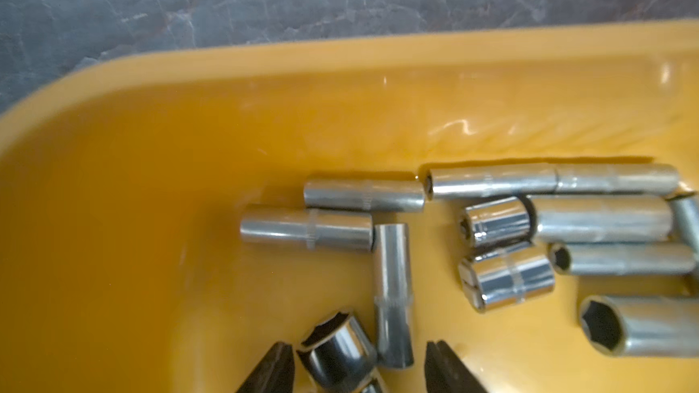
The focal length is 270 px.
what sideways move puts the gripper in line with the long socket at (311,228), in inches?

For the long socket at (311,228): 0.7 inches to the left.

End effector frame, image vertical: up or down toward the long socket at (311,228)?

Shift up, then it points at the long socket at (311,228).

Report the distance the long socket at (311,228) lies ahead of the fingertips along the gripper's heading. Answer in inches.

That'd be 0.9 inches.

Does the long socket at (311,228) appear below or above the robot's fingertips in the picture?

In the picture, the long socket at (311,228) is above the robot's fingertips.

